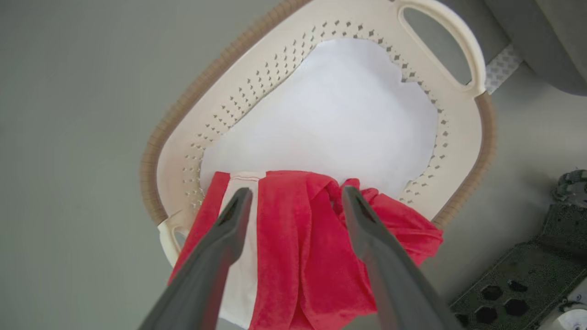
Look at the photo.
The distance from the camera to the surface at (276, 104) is 0.289 m.
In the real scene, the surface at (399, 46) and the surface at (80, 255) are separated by 0.528 m, point to point.
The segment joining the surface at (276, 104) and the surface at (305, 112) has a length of 0.038 m.
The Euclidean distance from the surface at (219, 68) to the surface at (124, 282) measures 0.366 m.
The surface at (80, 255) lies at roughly 0.338 m from the camera.
